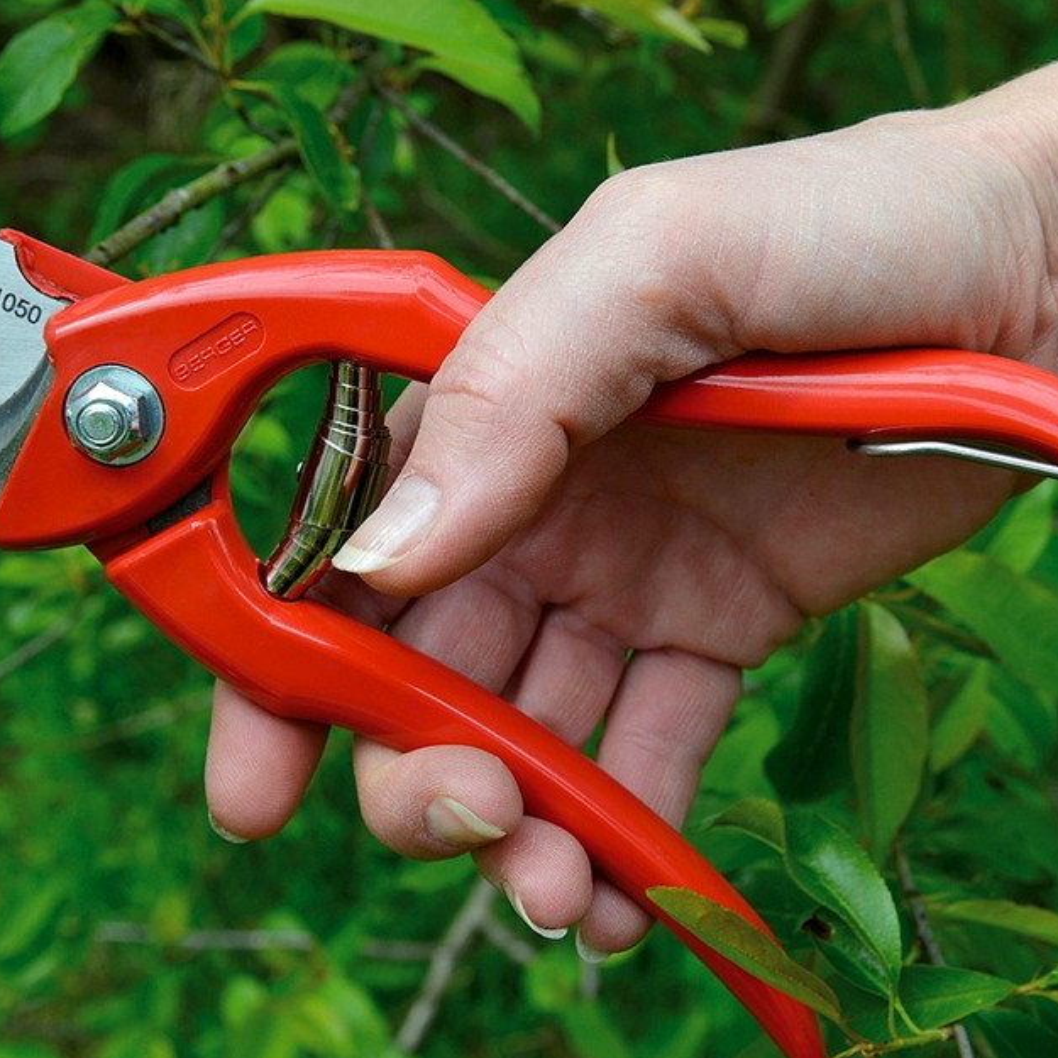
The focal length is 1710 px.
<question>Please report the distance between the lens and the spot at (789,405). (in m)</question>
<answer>0.222 meters or so.</answer>
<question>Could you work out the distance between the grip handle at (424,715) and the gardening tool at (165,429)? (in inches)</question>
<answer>Straight line: 2.1 inches.</answer>
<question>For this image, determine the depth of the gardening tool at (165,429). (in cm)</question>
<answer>23.7 centimeters or so.</answer>
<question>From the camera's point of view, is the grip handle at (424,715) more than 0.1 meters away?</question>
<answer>yes</answer>
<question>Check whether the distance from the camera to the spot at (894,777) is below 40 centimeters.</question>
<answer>yes</answer>
